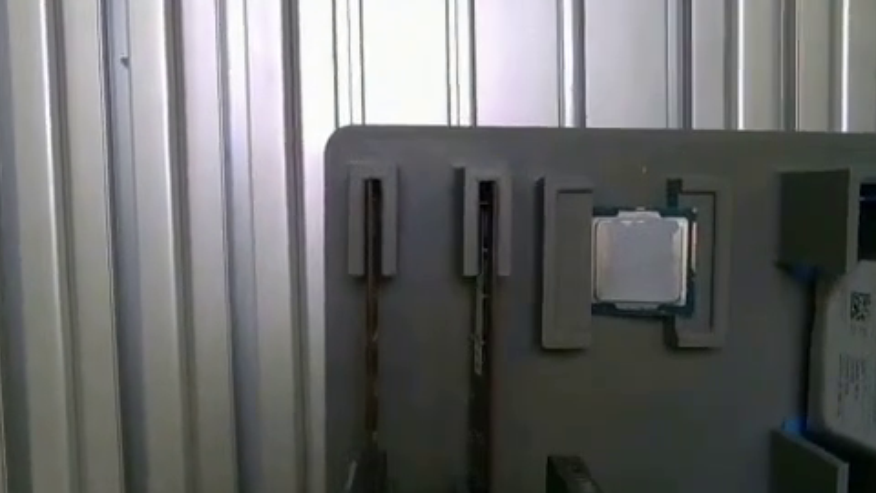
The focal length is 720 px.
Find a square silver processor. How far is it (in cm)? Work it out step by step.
Position in the image: (641, 245)
Endpoints: (641, 210), (641, 309)
Size in the image = 309 − 210 = 99 px
Actual size ≈ 3.3 cm
Distance from the camera = focal length × actual size ÷ size in the image = 720 × 3.3 ÷ 99 = 24.0 cm
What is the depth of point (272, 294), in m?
0.25
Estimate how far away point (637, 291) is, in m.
0.24
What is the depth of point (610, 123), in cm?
25.3
